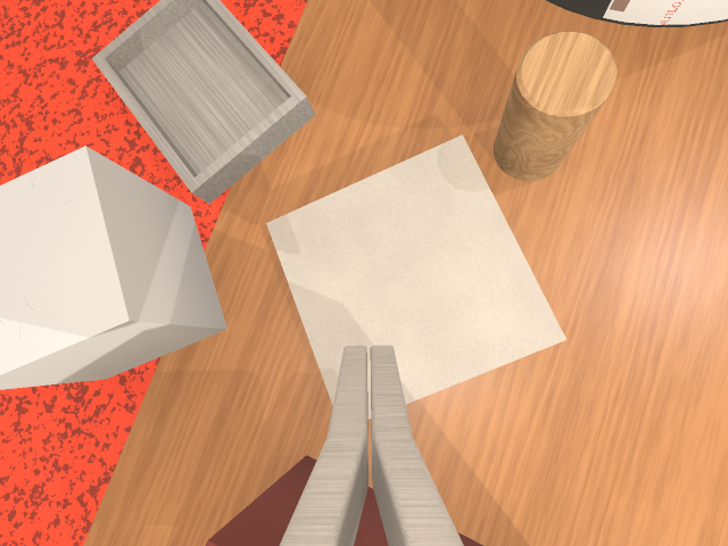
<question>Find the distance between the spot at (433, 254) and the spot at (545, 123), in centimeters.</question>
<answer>4.8 cm.</answer>
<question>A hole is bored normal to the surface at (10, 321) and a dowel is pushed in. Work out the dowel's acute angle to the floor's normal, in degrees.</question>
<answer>0 deg.</answer>
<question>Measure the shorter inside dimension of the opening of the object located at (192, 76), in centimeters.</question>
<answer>4.4 cm.</answer>
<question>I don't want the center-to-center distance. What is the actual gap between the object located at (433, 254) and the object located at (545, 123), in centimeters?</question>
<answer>0.8 cm.</answer>
